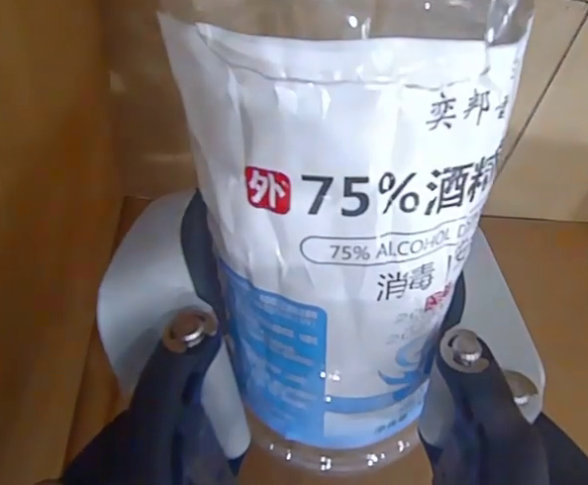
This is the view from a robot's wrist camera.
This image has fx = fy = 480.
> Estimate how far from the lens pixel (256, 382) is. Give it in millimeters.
107
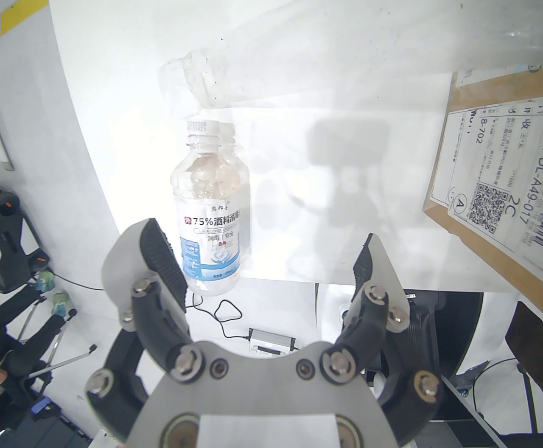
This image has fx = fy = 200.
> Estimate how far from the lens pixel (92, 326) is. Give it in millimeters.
1656
